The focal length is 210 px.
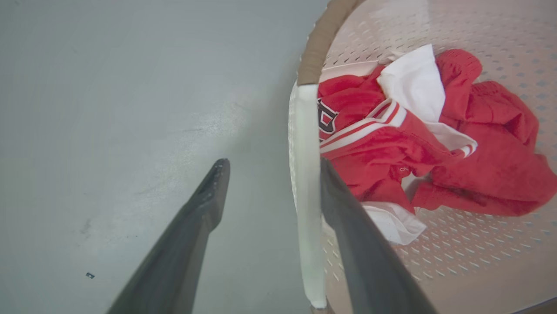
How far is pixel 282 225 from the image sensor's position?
0.294 m

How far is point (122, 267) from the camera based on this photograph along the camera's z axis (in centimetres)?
27.8

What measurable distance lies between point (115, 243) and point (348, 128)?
0.329m

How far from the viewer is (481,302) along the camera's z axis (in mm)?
172

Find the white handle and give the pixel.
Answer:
[307,174]

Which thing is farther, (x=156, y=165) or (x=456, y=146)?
(x=156, y=165)

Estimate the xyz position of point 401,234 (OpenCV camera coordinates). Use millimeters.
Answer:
(121, 83, 208)

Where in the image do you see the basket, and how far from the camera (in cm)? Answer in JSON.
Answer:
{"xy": [457, 262], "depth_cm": 21.0}

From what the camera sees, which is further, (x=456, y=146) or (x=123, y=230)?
(x=123, y=230)

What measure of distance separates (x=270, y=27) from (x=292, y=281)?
349 mm

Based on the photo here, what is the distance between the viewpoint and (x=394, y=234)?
0.206m

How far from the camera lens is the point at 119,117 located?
0.273 metres

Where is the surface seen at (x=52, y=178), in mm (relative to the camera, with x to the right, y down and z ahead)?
(-301, 38, 270)

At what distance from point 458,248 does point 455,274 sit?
39 millimetres

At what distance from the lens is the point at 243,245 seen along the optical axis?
0.292 meters

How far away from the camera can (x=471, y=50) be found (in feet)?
0.739

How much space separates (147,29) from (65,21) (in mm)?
87

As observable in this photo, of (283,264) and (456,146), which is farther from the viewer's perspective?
(283,264)

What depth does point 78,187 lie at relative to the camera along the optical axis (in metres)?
0.273
